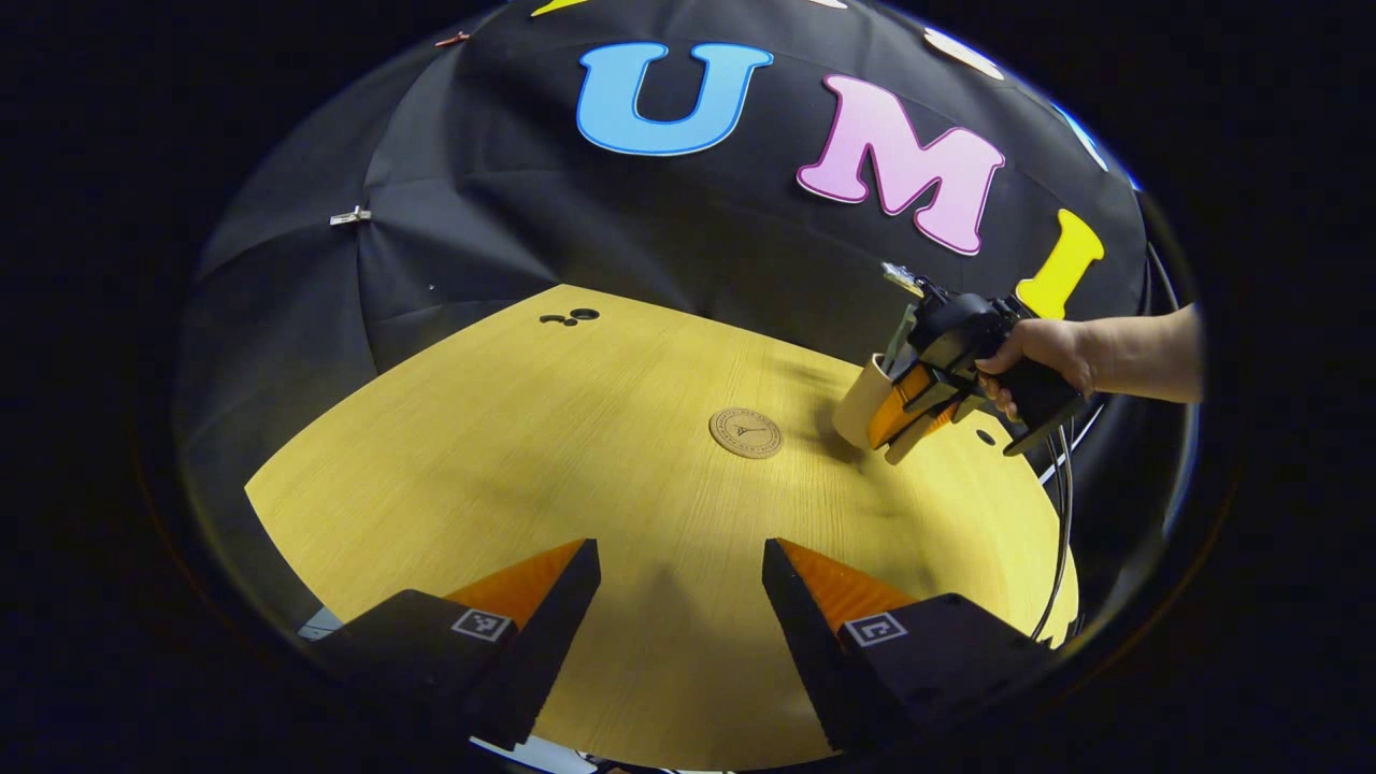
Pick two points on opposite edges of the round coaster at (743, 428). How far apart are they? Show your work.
Physical span ≈ 9.0 cm
Edge pixels: (709, 421), (781, 444)
Span in the image = √((781 − 709)² + (444 − 421)²) = 76 px
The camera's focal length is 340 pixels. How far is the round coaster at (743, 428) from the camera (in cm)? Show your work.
Distance from the camera = focal length × physical span / span in the image = 340 × 9.0 / 76 = 40.3 cm
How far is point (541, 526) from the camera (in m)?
0.237
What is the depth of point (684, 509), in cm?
28.5
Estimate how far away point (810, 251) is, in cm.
52.7
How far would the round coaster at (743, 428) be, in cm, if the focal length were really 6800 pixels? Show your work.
Distance from the camera = focal length × physical span / span in the image = 6800 × 9.0 / 76 = 805.3 cm
